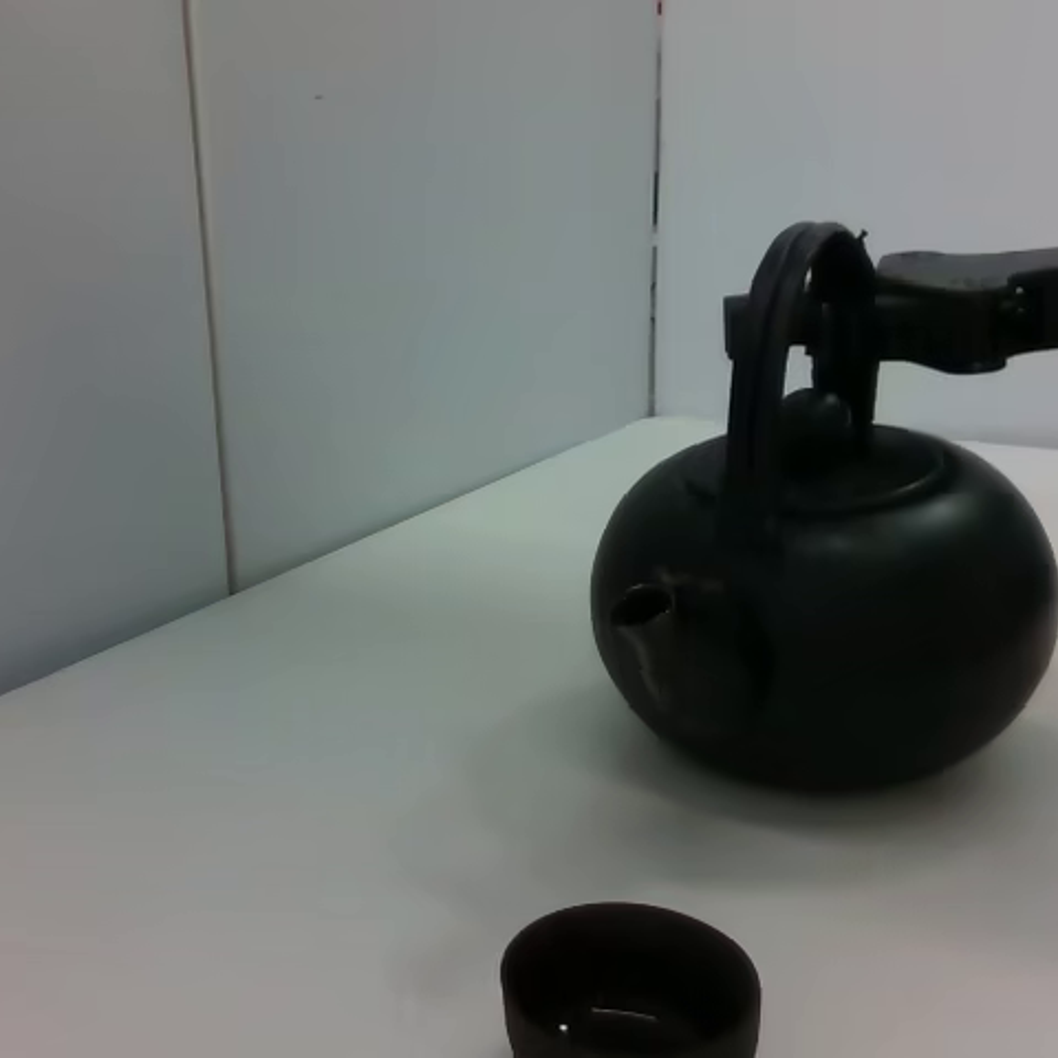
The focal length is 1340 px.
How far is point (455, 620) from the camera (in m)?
0.55
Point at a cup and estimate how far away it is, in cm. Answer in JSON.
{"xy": [602, 979], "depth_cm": 29.1}
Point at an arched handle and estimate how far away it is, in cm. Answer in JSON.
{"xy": [843, 281], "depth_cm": 37.7}
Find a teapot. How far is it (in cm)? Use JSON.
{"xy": [827, 585], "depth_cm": 34.9}
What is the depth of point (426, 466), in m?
0.70
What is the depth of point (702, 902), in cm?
34.5
